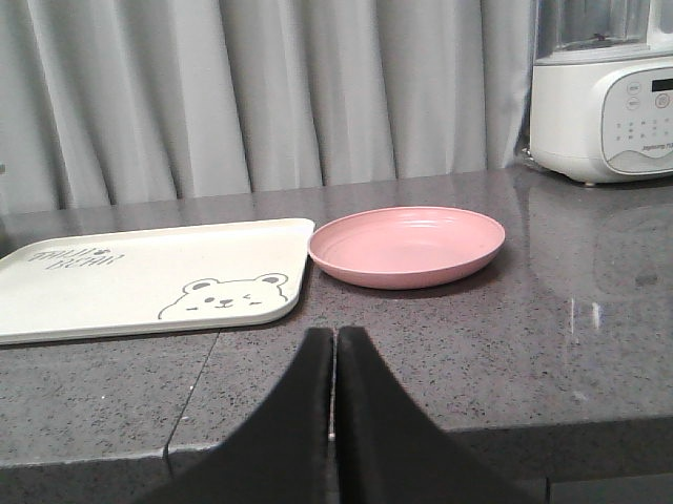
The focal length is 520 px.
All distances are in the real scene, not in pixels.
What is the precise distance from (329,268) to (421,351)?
0.135m

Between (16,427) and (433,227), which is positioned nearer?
(16,427)

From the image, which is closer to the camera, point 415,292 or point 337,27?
point 415,292

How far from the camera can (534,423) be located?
0.298 meters

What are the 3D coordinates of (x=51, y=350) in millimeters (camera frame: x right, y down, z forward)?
(-236, 95, 435)

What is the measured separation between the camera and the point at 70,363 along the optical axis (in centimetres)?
41.2

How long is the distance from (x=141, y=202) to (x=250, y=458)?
0.936m

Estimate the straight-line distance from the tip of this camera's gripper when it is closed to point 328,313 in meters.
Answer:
0.327

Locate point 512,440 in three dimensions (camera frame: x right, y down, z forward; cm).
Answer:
(10.0, 11.7, 30.0)

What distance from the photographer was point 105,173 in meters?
0.932

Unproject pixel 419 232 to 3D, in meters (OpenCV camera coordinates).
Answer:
(0.093, -0.003, 0.591)

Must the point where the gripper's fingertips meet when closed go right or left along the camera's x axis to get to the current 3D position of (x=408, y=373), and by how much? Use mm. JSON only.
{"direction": "right", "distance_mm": 48}

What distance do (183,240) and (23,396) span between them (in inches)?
12.18

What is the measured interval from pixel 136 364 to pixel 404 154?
24.71 inches

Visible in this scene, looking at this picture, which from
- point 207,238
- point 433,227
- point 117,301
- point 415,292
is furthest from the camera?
point 207,238

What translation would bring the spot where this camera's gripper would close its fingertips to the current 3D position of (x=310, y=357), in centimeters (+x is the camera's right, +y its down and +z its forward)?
(-0.5, -0.7, -2.1)

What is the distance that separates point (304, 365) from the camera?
0.096 metres

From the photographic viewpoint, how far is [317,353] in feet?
0.333

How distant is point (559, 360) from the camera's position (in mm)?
350

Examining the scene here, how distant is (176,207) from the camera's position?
2.861 feet

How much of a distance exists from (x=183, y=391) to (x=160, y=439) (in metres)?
0.048

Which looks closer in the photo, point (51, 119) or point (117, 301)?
point (117, 301)

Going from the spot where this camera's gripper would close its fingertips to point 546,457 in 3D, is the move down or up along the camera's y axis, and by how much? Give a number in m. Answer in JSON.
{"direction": "down", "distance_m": 0.098}

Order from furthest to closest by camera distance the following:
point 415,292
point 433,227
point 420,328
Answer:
point 433,227 → point 415,292 → point 420,328

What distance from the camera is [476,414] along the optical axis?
1.012ft

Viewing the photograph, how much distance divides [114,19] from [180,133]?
0.198m

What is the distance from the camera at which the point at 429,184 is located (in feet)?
2.808
